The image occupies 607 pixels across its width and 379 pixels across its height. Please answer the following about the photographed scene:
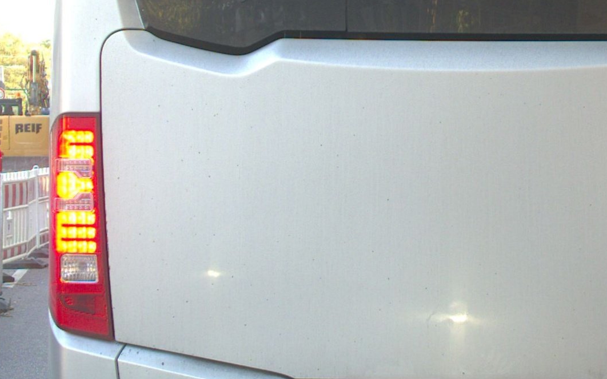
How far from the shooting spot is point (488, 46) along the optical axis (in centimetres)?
582

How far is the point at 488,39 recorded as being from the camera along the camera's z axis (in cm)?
587

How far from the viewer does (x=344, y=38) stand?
5877 millimetres

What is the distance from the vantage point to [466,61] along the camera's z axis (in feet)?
19.2

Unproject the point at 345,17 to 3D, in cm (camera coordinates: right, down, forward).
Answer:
(13, -51, 586)

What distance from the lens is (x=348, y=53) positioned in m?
5.94

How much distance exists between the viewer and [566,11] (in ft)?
19.1

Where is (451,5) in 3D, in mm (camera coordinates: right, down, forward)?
(443, -546, 5825)

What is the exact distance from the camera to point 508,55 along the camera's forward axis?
585 centimetres

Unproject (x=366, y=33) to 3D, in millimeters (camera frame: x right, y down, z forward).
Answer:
(189, -463, 5849)

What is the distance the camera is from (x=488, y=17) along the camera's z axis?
5.84 meters

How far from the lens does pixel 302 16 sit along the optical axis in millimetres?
5837
